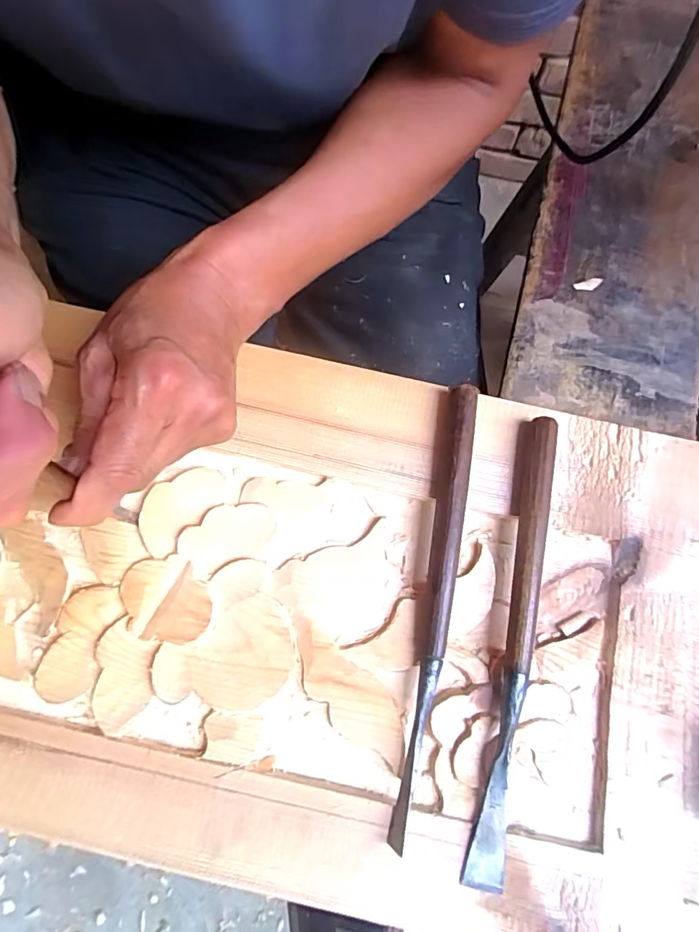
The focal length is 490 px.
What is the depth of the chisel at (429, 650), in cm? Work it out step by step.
Opposite edges: (464, 386), (402, 855)
Physical span ≈ 27.3 cm
Apparent span = √((464 - 402)² + (855 - 386)²) = 473 px
Distance from the camera = focal length × physical span / apparent span = 490 × 27.3 / 473 = 28.3 cm
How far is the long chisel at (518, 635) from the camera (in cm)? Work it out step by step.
Opposite edges: (547, 416), (481, 889)
Physical span ≈ 27.1 cm
Apparent span = √((547 - 481)² + (889 - 416)²) = 478 px
Distance from the camera = focal length × physical span / apparent span = 490 × 27.1 / 478 = 27.8 cm
